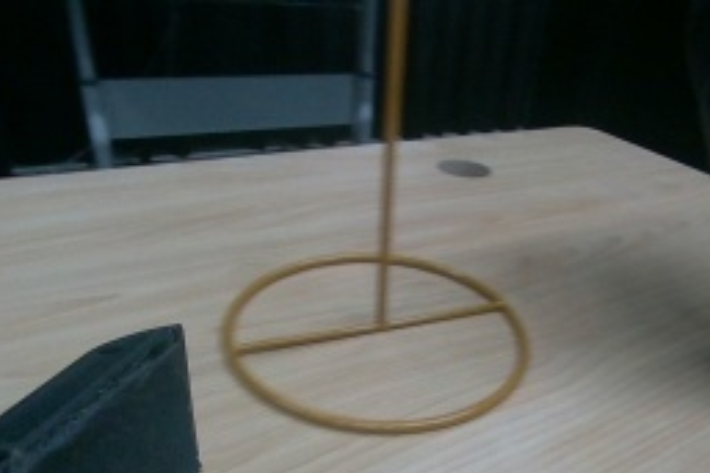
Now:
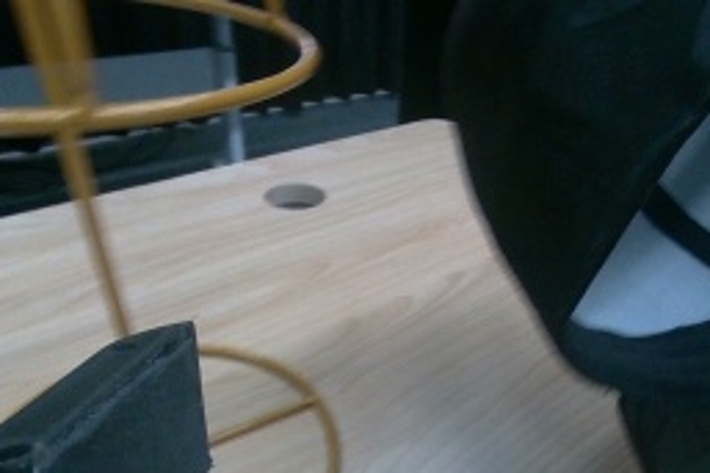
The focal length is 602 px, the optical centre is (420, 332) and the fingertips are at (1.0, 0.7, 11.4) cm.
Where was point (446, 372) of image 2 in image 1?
[616, 303]
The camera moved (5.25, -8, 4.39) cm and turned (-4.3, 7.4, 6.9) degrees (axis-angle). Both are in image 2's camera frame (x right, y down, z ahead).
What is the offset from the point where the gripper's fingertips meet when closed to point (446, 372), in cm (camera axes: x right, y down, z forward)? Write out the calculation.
Same point in image 1: (616, 303)
Lens distortion: small
With the camera's turn undone = (616, 303) rotated by (4.3, -7.4, -6.9) degrees = (527, 241)
Shift in y = 241 - 372 = -131 px
Pixels from centre = 241 - 332 = -91 px
Depth = (focal length · move down - pixels from centre · move ahead) / shift = (602 · (-8) - (-91) · 4.39) / (-131) = (-4816 - (-399.49)) / (-131) = -4416.51 / (-131) = 33.7 cm
Right of the camera = (x - centre x) · depth / focal length = (446 - 420) · 33.7 / 602 = 1.5 cm
Down from the camera = (y - centre y) · depth / focal length = (372 - 332) · 33.7 / 602 = 2.2 cm
Offset = (right, down, depth) - fingertips = (1.5, 2.2, 33.7) - (1.0, 0.7, 11.4) = (0.5, 1.5, 22.3) cm
Is that point where the fingertips would close? no
